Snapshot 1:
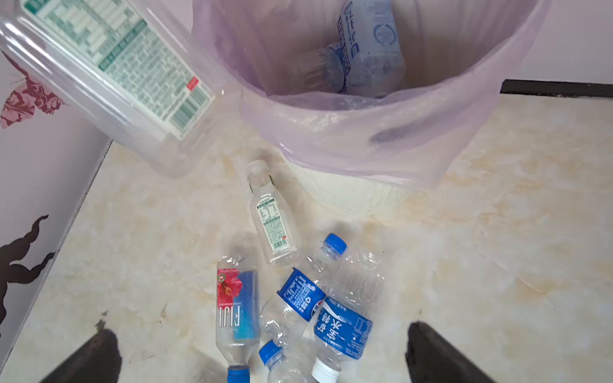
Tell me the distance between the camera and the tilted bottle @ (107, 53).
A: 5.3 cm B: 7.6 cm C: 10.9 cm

C

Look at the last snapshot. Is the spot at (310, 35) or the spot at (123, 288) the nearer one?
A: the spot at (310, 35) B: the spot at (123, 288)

A

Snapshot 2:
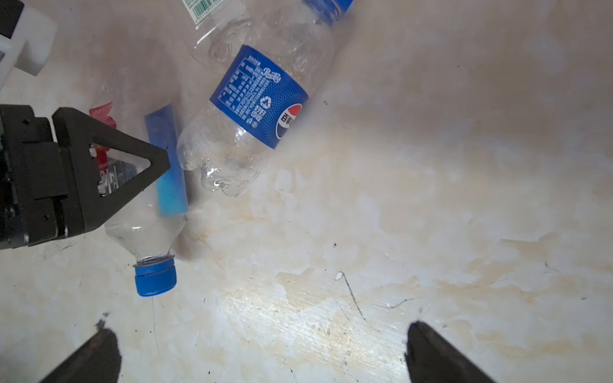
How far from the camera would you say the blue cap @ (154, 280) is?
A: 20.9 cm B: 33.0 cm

A

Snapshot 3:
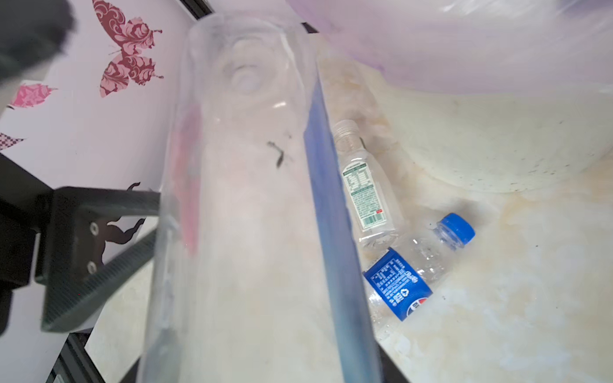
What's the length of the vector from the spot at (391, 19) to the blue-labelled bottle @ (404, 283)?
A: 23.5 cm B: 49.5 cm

A

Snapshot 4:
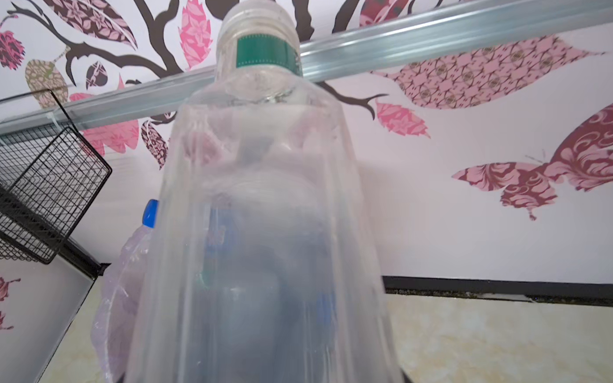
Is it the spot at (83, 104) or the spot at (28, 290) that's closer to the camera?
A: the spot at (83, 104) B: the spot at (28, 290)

A

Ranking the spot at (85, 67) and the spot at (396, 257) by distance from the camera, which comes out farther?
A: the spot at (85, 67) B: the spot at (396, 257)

B

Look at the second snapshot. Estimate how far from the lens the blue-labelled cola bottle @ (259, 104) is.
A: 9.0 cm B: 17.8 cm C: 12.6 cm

B

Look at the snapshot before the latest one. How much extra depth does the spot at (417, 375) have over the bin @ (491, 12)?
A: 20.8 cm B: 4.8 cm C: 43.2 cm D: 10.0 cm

A

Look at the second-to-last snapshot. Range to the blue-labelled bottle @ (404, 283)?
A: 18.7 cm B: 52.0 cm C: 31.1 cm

C

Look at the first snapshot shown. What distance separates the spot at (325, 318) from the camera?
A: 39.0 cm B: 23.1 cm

A

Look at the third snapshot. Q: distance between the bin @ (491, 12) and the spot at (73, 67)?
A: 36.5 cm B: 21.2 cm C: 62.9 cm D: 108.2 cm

C

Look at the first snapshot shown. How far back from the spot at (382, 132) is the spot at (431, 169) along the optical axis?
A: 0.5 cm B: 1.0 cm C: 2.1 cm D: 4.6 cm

D

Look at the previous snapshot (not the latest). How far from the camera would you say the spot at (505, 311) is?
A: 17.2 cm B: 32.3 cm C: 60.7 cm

B

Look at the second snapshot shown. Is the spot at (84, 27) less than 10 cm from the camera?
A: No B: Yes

A

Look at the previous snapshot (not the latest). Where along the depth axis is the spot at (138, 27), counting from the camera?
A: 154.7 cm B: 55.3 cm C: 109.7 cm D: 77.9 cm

B

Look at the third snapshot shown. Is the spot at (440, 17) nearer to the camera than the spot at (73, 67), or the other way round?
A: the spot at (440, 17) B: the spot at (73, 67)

A

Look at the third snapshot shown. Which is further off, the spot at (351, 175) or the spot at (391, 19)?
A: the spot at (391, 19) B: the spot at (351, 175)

B

